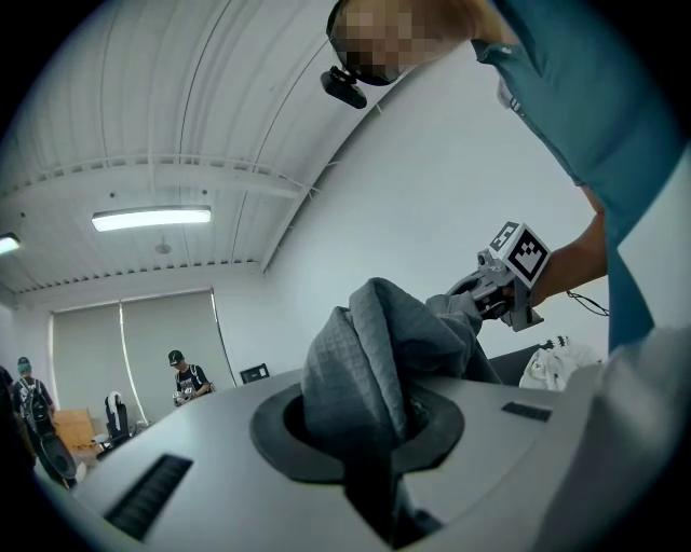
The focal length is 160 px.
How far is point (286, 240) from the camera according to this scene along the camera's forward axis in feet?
7.466

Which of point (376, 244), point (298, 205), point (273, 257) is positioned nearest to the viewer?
point (376, 244)

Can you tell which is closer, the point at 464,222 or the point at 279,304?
the point at 464,222

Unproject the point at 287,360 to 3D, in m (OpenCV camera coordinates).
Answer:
(-1.066, 1.576, 2.658)

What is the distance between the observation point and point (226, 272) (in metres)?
2.663

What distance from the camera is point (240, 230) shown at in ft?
7.371

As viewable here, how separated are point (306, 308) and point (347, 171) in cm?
174.4

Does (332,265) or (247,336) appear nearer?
(332,265)

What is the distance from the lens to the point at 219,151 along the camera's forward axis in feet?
3.743

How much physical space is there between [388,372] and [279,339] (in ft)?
10.426

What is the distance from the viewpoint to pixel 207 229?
6.182 ft

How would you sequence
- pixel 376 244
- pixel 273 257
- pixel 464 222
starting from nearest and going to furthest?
pixel 464 222 → pixel 376 244 → pixel 273 257

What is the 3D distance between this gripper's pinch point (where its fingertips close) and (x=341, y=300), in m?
1.596

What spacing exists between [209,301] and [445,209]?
11.393 ft

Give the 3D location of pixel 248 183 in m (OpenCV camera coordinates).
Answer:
(-1.000, -0.925, 1.402)

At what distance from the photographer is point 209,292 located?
94.70 inches

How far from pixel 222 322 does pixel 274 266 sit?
4.346 feet

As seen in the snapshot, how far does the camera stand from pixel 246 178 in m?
1.397

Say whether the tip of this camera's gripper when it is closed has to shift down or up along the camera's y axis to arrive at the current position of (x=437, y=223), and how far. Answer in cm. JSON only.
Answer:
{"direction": "up", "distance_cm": 37.7}

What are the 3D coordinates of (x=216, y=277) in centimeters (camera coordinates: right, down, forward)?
(-237.1, 6.9, 251.8)

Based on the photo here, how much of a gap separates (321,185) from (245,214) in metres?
1.225

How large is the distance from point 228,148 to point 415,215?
1.852m

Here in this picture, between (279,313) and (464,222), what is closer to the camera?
(464,222)

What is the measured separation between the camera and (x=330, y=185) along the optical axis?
1.534m

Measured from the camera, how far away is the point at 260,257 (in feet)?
10.286

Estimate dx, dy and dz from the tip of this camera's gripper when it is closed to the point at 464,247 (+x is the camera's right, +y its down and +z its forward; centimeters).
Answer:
(70.7, -21.4, 74.9)

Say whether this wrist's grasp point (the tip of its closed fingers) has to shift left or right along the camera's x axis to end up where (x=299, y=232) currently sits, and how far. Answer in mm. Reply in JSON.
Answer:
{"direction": "left", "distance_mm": 615}
